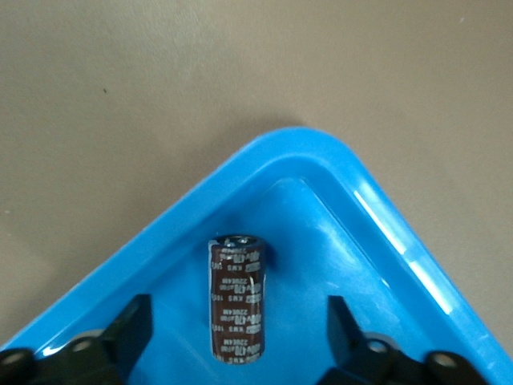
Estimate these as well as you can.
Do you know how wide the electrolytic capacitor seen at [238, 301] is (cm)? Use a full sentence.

The electrolytic capacitor seen at [238, 301] measures 3 cm across.

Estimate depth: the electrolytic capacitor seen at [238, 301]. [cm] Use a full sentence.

Looking through the camera, the electrolytic capacitor seen at [238, 301] is about 15 cm away.

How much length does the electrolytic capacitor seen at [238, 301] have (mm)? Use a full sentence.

The physical length of the electrolytic capacitor seen at [238, 301] comes to roughly 66 mm.

